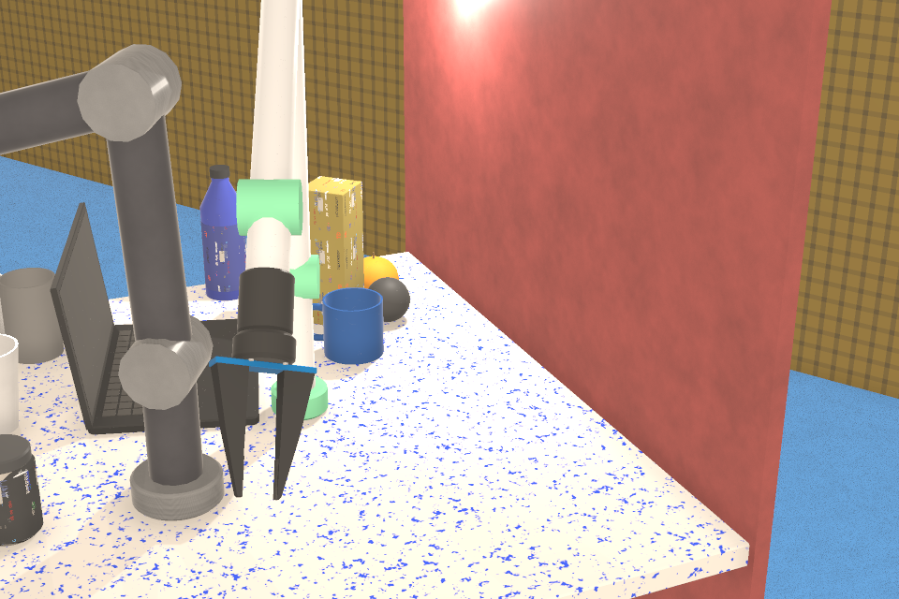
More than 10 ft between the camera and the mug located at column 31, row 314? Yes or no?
No.
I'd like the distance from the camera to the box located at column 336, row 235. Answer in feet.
6.5 ft.
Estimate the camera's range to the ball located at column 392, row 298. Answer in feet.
6.6 ft.
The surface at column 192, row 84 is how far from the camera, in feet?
16.3 ft.
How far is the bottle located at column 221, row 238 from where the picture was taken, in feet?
6.8 ft.
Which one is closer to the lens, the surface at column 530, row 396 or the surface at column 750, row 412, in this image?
The surface at column 750, row 412.
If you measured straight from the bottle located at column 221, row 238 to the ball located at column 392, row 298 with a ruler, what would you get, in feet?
0.9 ft.
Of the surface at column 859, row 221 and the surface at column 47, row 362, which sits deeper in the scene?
The surface at column 859, row 221.
